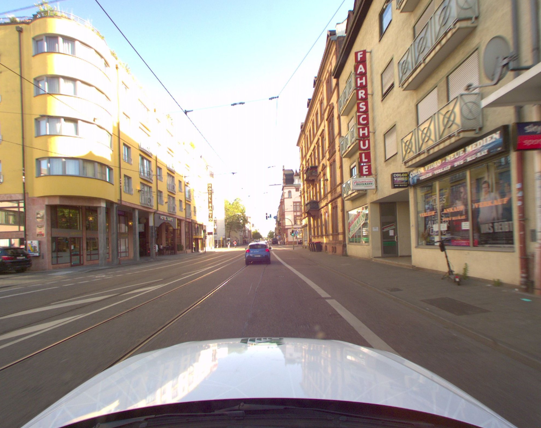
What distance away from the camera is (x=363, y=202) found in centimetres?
1603

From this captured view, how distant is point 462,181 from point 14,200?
82.4 feet

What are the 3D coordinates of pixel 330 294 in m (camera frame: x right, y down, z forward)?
(1.68, 2.24, 7.33)

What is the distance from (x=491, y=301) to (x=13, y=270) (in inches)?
868

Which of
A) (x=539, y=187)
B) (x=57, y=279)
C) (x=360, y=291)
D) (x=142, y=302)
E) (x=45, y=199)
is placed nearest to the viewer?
(x=539, y=187)

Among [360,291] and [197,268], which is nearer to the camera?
[360,291]

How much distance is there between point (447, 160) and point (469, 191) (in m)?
1.21

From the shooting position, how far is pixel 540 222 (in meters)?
5.67

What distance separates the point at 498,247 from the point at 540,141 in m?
2.54

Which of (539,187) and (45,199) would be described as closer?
(539,187)

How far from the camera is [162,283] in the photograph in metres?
10.1

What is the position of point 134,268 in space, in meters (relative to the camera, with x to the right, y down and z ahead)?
(-9.91, 3.93, 18.41)

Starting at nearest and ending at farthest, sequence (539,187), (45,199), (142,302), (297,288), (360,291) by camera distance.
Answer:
(539,187) < (142,302) < (360,291) < (297,288) < (45,199)

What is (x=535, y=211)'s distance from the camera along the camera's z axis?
18.8 ft

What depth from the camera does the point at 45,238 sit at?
678 inches

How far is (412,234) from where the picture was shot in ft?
34.6

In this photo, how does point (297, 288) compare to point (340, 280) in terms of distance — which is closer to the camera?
point (297, 288)

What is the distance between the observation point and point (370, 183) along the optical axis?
14.0 meters

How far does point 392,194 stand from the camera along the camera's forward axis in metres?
12.6

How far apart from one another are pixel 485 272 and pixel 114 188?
2331cm

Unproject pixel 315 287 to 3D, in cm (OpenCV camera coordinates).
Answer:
(142, 234, 832)

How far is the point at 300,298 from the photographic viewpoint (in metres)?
6.88

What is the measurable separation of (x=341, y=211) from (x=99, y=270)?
1774 centimetres
